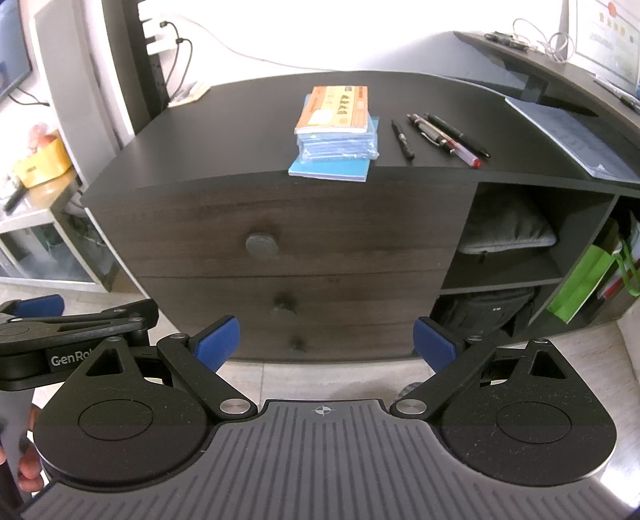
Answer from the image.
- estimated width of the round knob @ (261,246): 45 mm.
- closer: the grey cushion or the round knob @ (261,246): The round knob.
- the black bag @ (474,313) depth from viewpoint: 591 mm.
